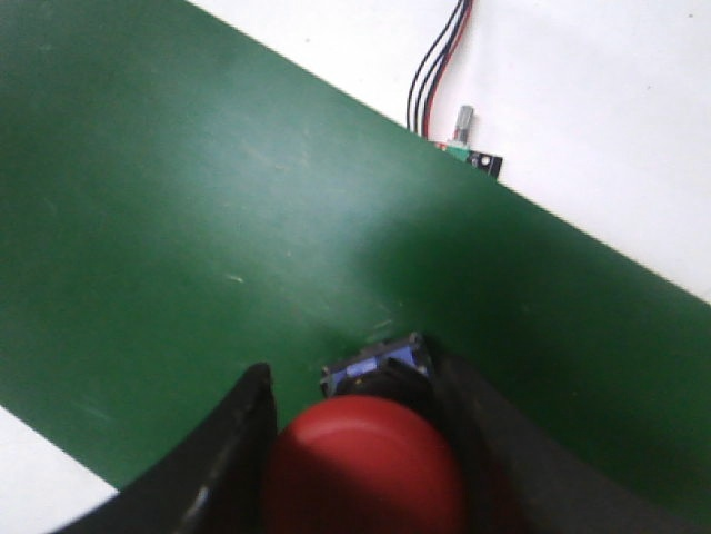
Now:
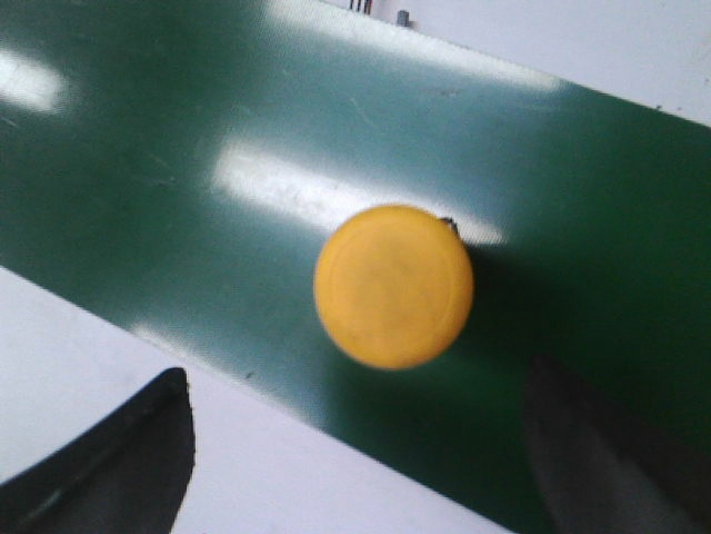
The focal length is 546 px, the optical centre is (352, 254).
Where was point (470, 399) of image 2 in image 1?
out of view
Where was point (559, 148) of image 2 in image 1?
[660, 363]
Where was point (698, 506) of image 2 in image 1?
on the gripper
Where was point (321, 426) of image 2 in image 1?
out of view
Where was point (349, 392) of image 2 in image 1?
out of view
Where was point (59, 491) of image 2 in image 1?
on the gripper
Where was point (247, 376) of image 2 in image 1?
out of view
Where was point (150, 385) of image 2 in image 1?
on the gripper
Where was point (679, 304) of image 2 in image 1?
out of view
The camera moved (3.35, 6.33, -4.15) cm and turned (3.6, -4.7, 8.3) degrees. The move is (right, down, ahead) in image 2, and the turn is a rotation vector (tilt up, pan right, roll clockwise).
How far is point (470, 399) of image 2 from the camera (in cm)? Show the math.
Match in image 1: out of view, so can't triangulate
Estimated depth ≈ 19.4 cm
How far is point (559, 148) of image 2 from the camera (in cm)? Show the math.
Match in image 1: (660, 363)
Lens distortion: small
Without the rotation = (660, 363) rotated by (-3.6, 4.7, -8.3) degrees = (743, 354)
Parallax in y = 354 − 148 = 206 px
Pixels from centre = 354 − 254 = 100 px
Depth = (focal length × move down − pixels from centre × move ahead) ÷ parallax = (546 × 6.33 − 100 × (-4.15)) ÷ 206 = (3456.18 − (-415)) ÷ 206 = 3871.18 ÷ 206 = 18.8 cm
